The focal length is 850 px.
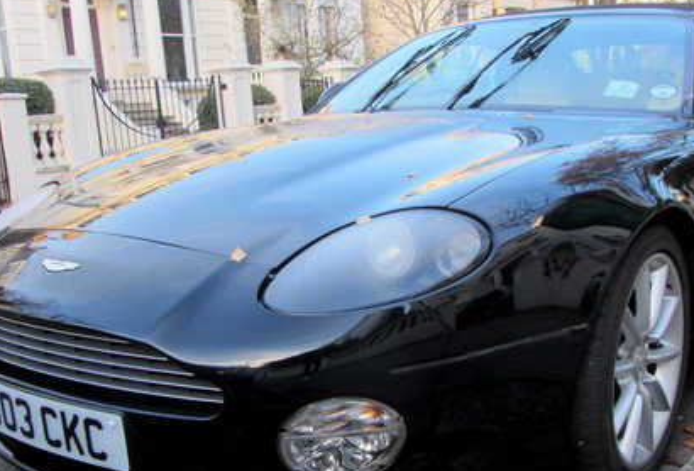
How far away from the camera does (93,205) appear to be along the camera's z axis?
2.44 metres

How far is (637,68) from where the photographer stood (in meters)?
3.03

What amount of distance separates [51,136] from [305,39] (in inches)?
428

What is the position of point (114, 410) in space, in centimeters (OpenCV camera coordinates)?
(-49, 37, 182)

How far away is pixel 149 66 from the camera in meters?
20.3

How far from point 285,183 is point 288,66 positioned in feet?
44.5

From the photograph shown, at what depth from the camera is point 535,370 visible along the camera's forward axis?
1.91 metres

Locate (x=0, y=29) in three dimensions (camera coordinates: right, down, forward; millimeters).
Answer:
(-7277, -4325, 18507)

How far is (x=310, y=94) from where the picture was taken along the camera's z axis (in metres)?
17.2

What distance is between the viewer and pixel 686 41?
307 centimetres

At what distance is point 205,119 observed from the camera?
49.7 ft

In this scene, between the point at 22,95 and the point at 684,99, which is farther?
the point at 22,95

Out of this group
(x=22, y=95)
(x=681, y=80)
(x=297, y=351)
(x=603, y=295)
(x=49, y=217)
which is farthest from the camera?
(x=22, y=95)

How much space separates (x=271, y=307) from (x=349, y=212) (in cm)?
35

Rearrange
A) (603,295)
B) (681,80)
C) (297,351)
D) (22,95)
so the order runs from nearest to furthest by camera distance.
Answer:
1. (297,351)
2. (603,295)
3. (681,80)
4. (22,95)

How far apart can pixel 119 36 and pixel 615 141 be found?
19.4 metres

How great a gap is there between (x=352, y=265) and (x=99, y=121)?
12017mm

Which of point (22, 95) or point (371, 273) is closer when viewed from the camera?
point (371, 273)

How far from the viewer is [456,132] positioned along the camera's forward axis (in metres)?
2.59

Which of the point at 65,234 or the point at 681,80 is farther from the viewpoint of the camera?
the point at 681,80

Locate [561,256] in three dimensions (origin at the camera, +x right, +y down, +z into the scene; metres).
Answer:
(0.50, 0.05, 1.94)

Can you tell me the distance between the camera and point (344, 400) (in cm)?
173

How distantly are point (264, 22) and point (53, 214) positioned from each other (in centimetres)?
2065
